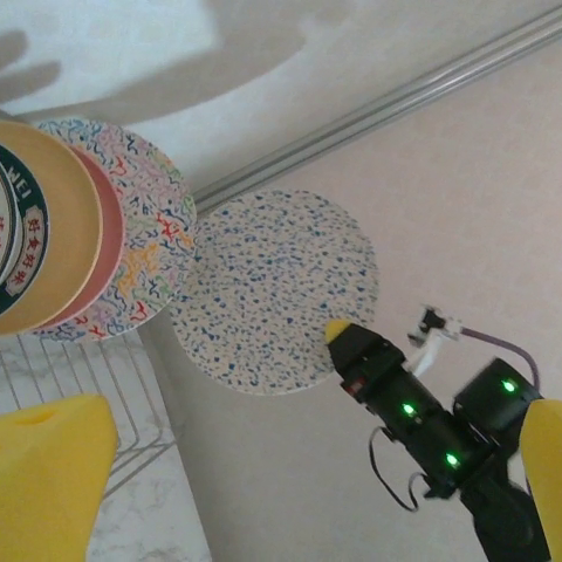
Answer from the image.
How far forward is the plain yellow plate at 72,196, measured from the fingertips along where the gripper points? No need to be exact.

About 33 centimetres.

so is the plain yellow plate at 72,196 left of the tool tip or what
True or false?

True.

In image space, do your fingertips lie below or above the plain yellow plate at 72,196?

Below.

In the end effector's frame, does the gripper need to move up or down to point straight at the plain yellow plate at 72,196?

Down.

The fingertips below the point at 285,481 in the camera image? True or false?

False.

